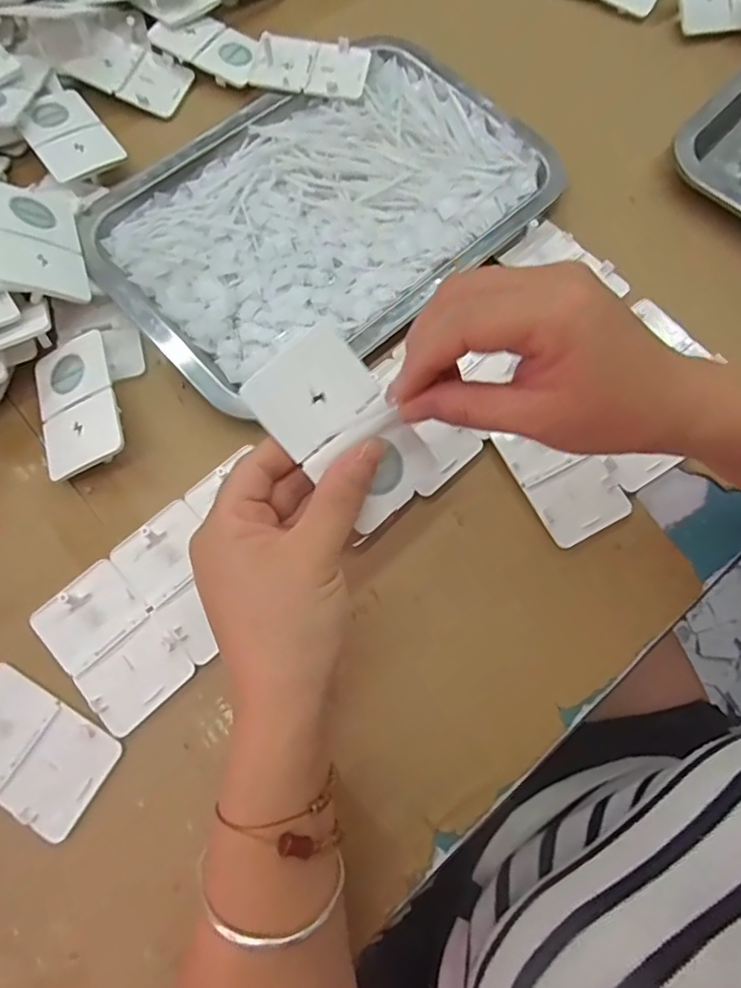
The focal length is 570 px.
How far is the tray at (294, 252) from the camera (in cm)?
39.5
